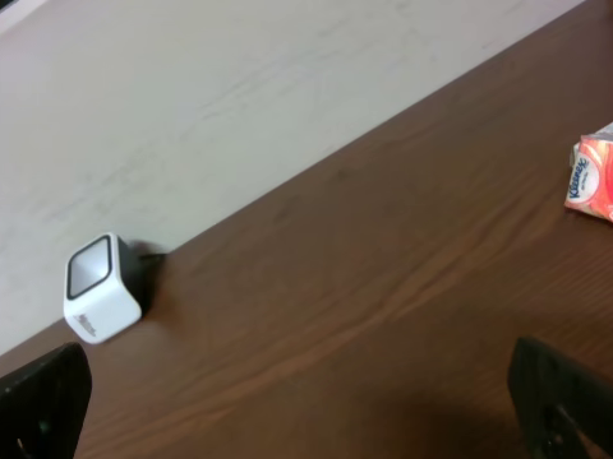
[request] Roughly how far is the surface at (540, 358) from the surface at (316, 437) in the actual scene?
A: 23 cm B: 13 cm C: 65 cm D: 38 cm
[reply] A
[request] Give me the depth of the surface at (372, 167).
A: 17 cm B: 30 cm C: 53 cm
[reply] C
[request] So is the surface at (529, 407) further from the camera than 4 cm, would you say?
A: No B: Yes
[reply] B
